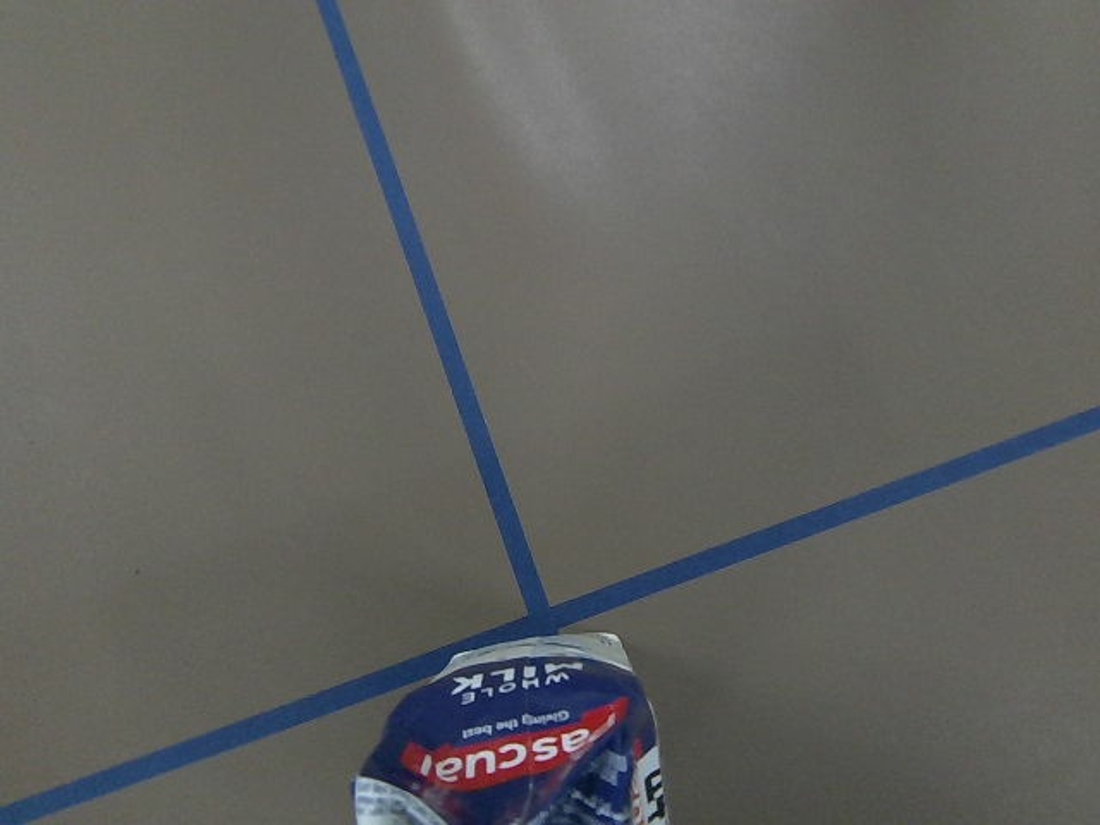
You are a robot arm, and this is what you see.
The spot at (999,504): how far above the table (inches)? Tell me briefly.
Its height is 0.0in.
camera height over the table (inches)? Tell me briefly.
It's 14.3in up.
